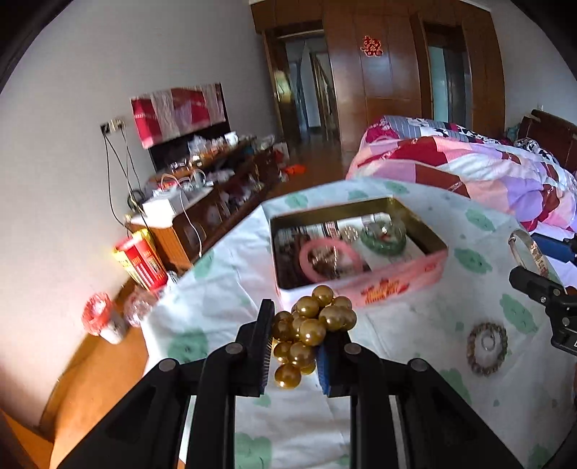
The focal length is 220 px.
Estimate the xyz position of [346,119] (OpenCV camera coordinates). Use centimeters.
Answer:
(77.9, -180.8, 266.7)

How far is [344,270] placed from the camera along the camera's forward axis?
267 mm

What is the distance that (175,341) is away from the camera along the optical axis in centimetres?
19.2

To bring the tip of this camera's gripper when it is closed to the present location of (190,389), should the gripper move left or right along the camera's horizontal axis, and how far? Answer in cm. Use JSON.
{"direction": "left", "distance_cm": 3.5}

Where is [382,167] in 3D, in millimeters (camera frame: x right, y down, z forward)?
(309, -273, 669)

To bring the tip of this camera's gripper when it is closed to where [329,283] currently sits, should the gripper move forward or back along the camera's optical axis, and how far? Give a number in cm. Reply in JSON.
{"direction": "forward", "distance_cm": 6.6}

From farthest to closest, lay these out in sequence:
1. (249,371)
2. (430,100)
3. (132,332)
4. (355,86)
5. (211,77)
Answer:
(355,86) > (430,100) > (211,77) > (132,332) > (249,371)

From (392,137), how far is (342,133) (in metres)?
2.01

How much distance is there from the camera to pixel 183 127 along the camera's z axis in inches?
49.08

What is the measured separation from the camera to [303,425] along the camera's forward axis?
0.427 ft

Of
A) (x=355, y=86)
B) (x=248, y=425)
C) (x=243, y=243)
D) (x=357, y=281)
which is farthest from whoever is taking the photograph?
(x=355, y=86)

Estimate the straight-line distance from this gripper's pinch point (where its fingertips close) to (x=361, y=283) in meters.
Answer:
0.10

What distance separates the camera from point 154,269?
110.2 centimetres

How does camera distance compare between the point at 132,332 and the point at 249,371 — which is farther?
the point at 132,332

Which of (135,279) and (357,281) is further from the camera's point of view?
(135,279)

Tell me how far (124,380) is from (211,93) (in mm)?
2052

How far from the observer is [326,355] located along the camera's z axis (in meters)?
0.08

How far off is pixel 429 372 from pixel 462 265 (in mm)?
256

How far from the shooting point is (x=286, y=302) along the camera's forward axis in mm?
203

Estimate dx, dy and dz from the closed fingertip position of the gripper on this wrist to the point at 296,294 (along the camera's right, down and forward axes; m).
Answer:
(0.006, 0.007, 0.067)

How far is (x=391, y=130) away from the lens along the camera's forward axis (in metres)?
1.15

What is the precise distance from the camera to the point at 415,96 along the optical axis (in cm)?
206.1

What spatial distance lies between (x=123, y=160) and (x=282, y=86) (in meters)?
2.83

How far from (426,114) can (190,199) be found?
2.90m

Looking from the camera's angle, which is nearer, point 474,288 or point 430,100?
point 474,288

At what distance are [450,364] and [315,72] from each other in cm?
474.9

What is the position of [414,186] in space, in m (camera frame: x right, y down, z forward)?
(0.267, -0.134, 0.412)
